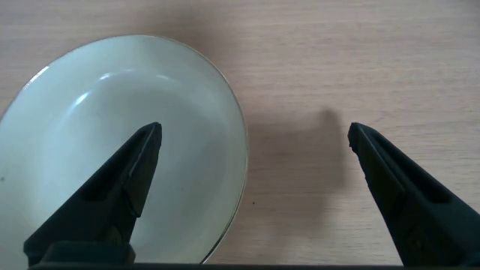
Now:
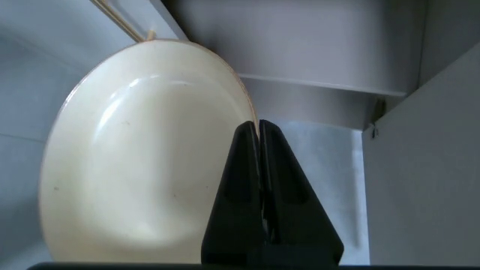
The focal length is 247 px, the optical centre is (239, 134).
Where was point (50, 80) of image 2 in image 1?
out of view
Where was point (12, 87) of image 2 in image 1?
out of view
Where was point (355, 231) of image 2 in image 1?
out of view
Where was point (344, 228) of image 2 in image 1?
out of view
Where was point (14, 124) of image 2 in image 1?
out of view
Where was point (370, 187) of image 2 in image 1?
out of view
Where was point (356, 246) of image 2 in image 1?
out of view
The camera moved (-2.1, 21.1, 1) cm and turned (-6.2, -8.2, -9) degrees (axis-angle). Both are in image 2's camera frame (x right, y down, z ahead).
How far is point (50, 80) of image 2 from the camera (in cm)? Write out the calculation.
In image 1: out of view, so can't triangulate
Depth by eye ≈ 61.1 cm
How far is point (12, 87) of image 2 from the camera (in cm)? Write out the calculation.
In image 1: out of view, so can't triangulate
Depth by eye ≈ 54.8 cm
